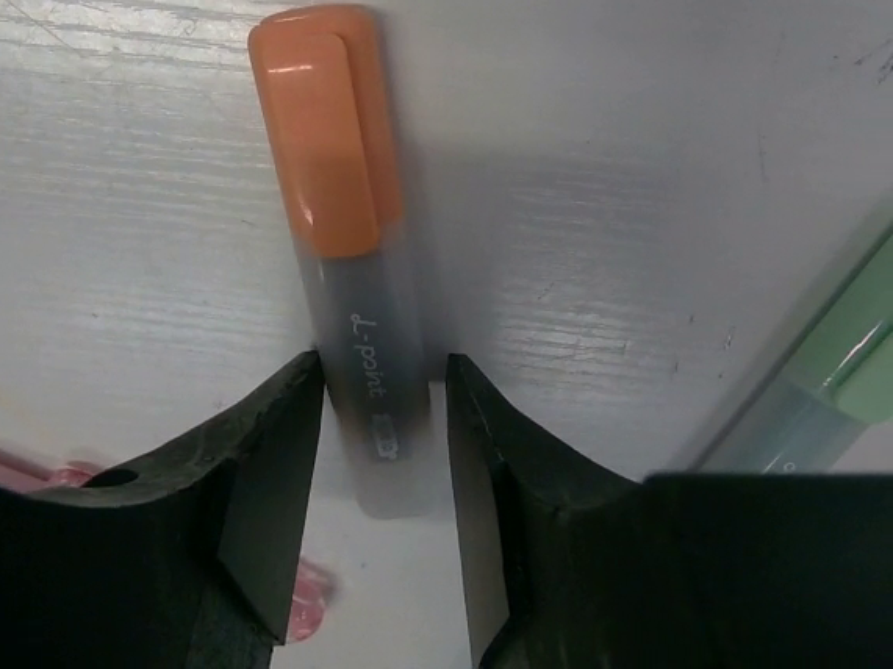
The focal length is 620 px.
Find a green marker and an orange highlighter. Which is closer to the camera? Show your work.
Green marker: pixel (832, 391), depth ≈ 13.5 cm
Orange highlighter: pixel (315, 55), depth ≈ 10.7 cm
Depths: 10.7 < 13.5
Closer to the camera: orange highlighter
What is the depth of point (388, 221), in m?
0.120
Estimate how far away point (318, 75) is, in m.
0.108
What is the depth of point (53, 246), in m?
0.138
